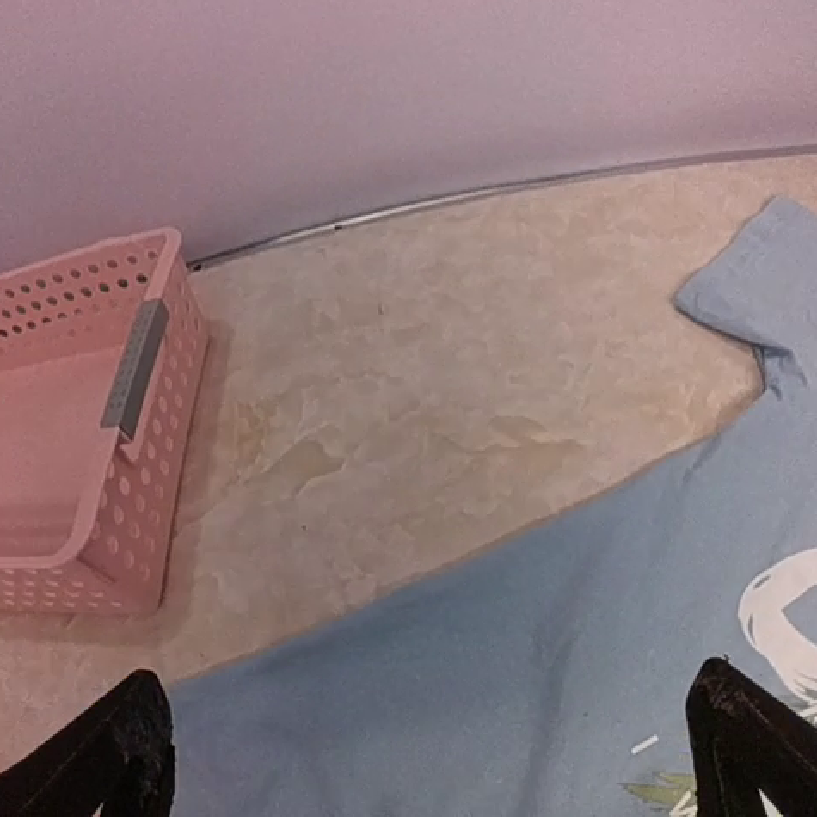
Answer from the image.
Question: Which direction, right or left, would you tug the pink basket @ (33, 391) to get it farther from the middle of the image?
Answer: Left

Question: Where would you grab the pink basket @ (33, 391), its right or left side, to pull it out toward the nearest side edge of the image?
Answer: Left

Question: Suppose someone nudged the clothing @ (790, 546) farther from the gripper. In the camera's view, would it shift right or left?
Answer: Right

